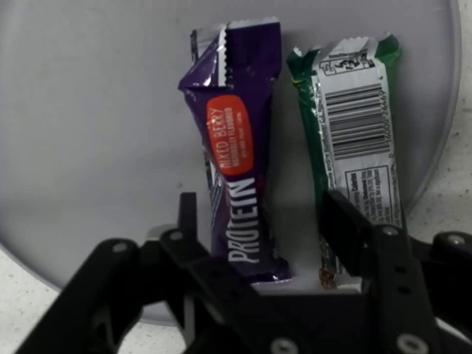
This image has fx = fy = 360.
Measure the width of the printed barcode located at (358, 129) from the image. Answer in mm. 24
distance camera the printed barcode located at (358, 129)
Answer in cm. 16.7
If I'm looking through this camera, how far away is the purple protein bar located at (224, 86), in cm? 15.5
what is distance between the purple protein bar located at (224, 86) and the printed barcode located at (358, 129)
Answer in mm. 66
